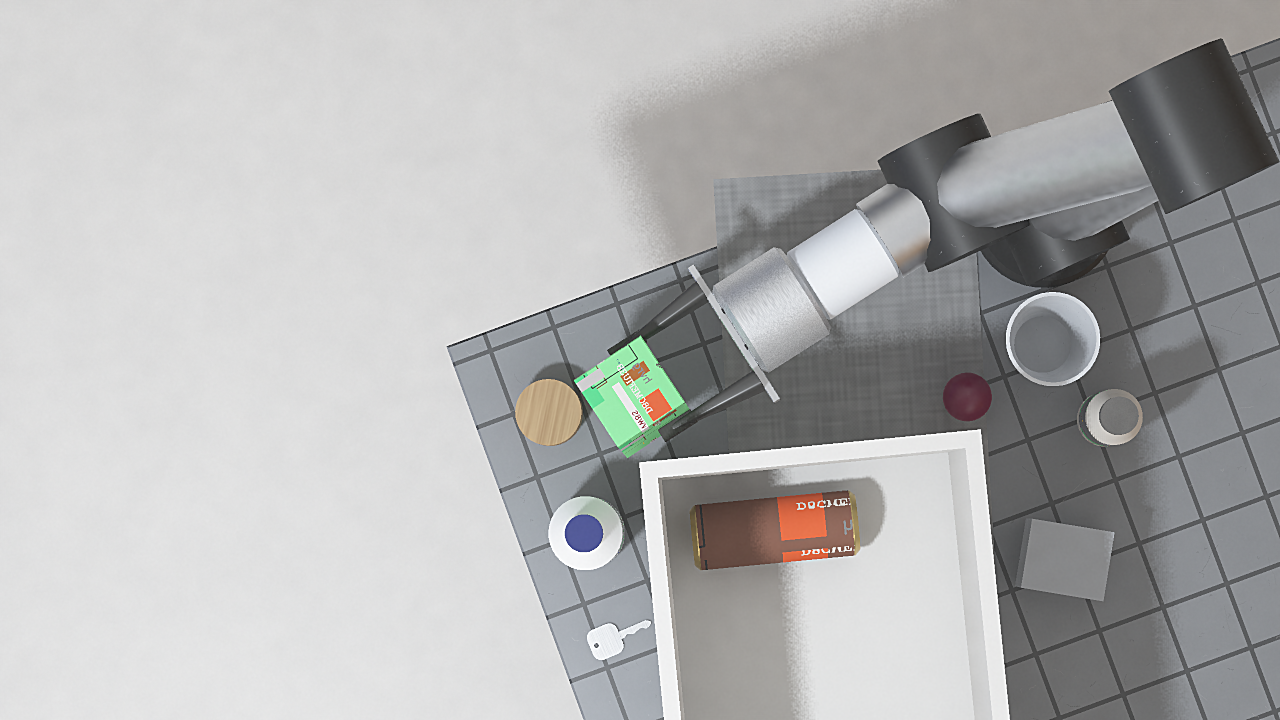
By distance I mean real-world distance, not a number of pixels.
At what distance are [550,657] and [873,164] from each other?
1.886ft

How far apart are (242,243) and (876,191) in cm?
93.0

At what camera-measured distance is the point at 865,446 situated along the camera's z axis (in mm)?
2879

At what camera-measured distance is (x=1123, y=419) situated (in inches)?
117.24

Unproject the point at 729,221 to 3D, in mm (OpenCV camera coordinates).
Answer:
(73, -113, 3108)

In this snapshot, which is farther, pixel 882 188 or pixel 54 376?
pixel 54 376

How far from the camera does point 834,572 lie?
3.09 m

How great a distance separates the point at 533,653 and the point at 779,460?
0.87 meters

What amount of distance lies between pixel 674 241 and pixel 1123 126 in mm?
1034

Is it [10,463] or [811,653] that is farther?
[10,463]

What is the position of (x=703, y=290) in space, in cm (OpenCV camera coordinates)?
(5.0, -5.5, 299.5)

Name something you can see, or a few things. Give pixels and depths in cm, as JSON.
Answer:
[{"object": "can", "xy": [775, 530], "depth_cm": 304.1}, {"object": "box", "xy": [631, 396], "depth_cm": 295.4}]

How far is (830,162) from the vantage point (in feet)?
12.18

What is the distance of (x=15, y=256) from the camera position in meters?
3.72

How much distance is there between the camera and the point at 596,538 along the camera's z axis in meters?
2.97

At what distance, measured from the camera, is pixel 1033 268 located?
298.1 cm

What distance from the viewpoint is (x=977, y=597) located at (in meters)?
2.91
